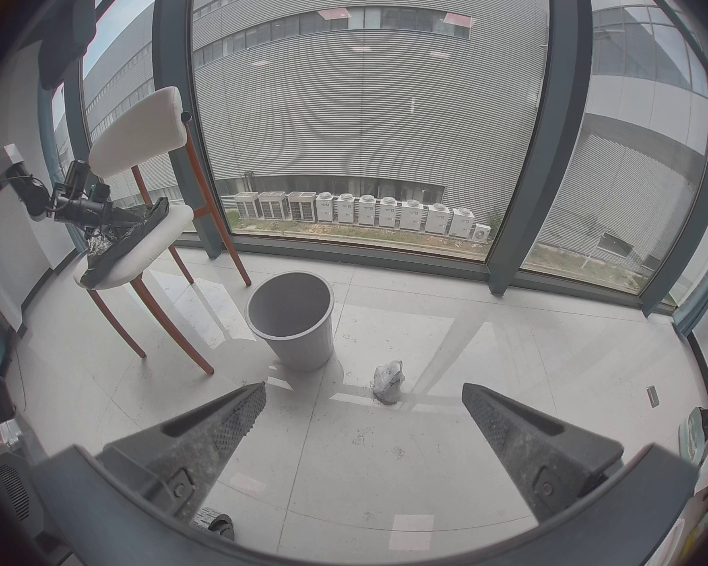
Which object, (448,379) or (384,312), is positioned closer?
(448,379)

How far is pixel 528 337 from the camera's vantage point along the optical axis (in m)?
0.662

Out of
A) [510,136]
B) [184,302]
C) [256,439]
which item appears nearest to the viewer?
[256,439]

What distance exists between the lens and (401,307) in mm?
797

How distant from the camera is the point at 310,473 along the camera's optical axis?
40.3cm

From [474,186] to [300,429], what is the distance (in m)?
1.024

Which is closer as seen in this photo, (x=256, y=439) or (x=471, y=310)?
(x=256, y=439)

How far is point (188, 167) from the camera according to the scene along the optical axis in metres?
0.741

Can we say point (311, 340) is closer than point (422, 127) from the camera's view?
Yes

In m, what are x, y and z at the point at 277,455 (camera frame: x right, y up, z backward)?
(-0.206, -0.447, -0.433)

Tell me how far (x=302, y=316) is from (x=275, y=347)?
0.188 m

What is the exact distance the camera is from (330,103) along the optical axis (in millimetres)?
620

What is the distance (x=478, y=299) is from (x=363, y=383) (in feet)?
2.003

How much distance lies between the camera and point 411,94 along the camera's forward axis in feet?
1.801

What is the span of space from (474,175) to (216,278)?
1230 mm

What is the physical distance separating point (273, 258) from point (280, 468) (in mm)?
891

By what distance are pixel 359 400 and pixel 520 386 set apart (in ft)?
1.778

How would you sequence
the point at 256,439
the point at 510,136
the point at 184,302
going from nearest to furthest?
the point at 256,439 < the point at 510,136 < the point at 184,302

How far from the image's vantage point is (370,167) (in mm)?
758

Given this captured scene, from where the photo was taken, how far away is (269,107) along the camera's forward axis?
652 millimetres

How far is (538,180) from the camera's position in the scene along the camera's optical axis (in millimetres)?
520

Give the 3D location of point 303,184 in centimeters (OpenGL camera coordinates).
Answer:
(-22.5, 43.1, -85.8)

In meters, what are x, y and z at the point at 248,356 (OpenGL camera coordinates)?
(-0.356, -0.244, -0.643)
